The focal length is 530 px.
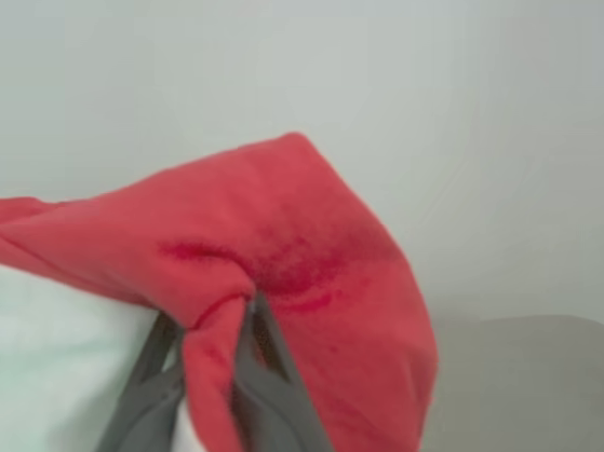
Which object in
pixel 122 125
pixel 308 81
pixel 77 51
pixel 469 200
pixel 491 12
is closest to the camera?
pixel 77 51

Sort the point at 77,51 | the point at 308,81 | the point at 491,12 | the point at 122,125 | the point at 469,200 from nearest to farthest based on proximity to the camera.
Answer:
1. the point at 77,51
2. the point at 122,125
3. the point at 308,81
4. the point at 491,12
5. the point at 469,200

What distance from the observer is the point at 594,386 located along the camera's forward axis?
1.783ft

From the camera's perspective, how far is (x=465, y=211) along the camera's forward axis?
0.63 metres

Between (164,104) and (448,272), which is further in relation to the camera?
(448,272)

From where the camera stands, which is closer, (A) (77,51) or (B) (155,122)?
(A) (77,51)

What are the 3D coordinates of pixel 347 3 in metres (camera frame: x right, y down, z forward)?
(0.033, -0.172, 0.443)

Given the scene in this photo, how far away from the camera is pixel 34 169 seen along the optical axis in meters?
0.36

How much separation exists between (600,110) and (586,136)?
0.03 meters

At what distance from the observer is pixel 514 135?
61.7 centimetres

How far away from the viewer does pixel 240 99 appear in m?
0.43

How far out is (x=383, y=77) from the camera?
0.49 metres

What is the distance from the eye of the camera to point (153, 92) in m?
0.39

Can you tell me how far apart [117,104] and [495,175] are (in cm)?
42.9

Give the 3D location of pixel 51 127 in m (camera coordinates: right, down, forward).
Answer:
(-0.175, -0.071, 0.355)

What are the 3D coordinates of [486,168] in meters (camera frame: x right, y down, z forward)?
(0.196, -0.059, 0.620)

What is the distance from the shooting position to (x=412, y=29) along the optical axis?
0.49 metres

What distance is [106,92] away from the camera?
0.37 meters

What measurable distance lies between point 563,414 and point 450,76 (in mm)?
325

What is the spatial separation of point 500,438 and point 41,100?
42.1cm

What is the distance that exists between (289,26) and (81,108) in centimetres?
17.0

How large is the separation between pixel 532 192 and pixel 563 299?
9.94 inches

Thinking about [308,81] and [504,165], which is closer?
[308,81]
